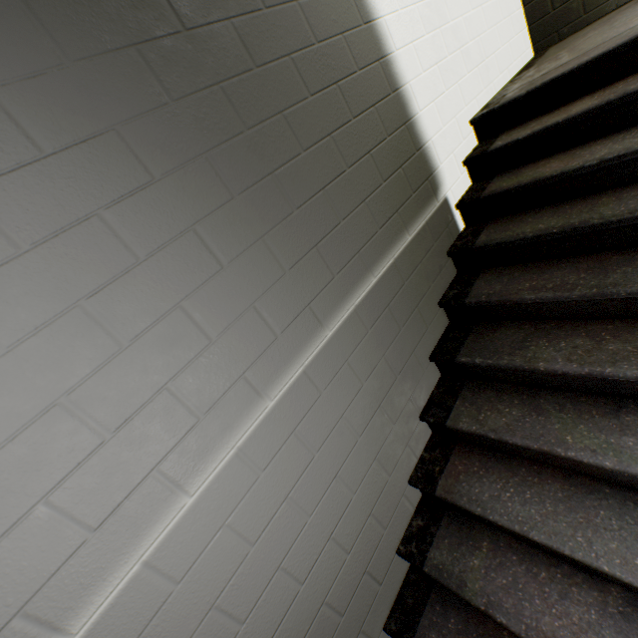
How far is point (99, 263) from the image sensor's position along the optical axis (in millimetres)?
897

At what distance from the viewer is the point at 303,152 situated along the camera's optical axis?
4.44 feet

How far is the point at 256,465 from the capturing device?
1186 mm

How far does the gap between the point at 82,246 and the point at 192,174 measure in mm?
410

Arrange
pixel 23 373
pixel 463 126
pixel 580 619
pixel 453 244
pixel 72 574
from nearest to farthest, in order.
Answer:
pixel 23 373
pixel 72 574
pixel 580 619
pixel 453 244
pixel 463 126

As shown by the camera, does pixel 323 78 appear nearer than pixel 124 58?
No

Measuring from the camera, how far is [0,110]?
0.78 metres

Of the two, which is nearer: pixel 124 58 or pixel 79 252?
pixel 79 252

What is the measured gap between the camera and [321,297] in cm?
140

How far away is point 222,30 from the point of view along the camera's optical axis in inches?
44.9

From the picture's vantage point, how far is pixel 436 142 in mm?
2010

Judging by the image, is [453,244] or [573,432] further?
[453,244]

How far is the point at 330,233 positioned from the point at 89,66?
0.94 metres

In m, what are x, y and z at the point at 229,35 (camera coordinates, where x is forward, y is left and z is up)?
(1.16, 0.32, 1.03)

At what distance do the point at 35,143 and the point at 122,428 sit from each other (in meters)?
0.79

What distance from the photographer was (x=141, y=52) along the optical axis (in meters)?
0.98

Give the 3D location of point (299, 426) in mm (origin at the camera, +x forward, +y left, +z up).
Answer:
(1311, 80, -440)

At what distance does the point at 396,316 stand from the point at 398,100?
3.95ft

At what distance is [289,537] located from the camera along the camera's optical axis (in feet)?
4.16

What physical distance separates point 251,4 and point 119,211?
3.24ft

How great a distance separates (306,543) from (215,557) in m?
0.40

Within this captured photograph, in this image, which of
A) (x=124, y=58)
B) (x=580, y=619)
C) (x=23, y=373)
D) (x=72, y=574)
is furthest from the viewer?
(x=580, y=619)

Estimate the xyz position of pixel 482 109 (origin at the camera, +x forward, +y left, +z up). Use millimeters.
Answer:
(2342, -1204, 1540)
